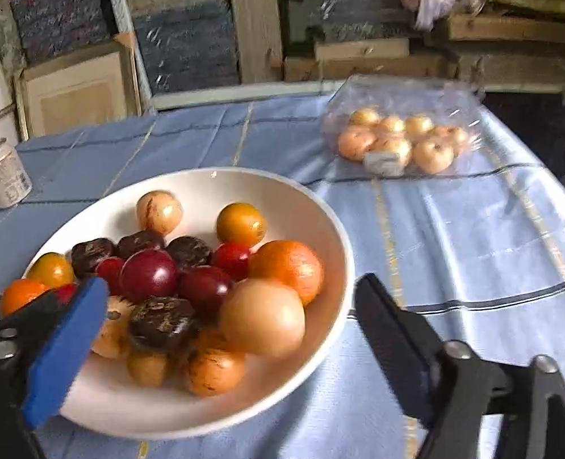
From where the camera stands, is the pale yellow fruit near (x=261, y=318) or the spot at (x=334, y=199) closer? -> the pale yellow fruit near (x=261, y=318)
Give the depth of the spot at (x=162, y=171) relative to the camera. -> 41.6 cm
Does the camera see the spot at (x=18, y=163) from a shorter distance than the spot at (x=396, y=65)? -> yes
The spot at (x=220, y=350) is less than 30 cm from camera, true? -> yes
